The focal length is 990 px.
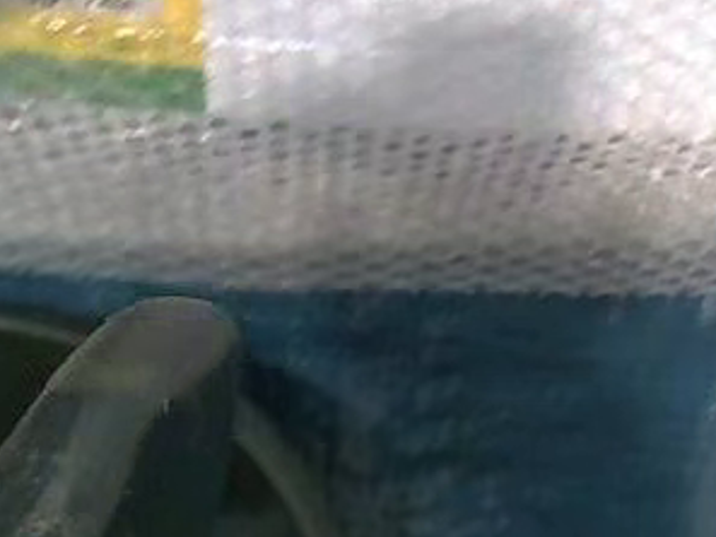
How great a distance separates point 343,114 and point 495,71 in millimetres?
40

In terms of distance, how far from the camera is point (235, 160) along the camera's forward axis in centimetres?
26.1

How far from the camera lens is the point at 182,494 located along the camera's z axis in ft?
0.260

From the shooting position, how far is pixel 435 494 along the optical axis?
0.375 metres

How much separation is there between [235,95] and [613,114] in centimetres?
9.7

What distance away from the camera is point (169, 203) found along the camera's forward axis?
0.908 feet

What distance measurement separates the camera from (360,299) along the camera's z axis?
0.314 metres

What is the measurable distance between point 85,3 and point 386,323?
145 millimetres

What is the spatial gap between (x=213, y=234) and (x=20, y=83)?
0.230ft

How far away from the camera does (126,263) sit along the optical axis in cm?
29.9

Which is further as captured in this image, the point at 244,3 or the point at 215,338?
the point at 244,3

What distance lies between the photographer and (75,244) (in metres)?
0.293

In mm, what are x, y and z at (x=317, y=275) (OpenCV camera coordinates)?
(-12, 2, 302)

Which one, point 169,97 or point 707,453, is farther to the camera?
point 707,453

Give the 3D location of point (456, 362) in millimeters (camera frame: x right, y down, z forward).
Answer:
(35, 32, 330)

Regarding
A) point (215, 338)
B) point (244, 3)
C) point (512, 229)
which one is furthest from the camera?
point (512, 229)

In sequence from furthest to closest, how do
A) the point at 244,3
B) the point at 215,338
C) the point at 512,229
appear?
the point at 512,229, the point at 244,3, the point at 215,338

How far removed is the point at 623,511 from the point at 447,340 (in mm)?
111

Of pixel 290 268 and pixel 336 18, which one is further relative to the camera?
pixel 290 268

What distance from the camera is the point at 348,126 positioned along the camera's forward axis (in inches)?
9.89

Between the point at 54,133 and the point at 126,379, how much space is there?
18.9 centimetres

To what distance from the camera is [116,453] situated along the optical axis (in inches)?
2.77

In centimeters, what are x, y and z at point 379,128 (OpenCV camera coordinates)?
(0.6, -3.6, 25.2)
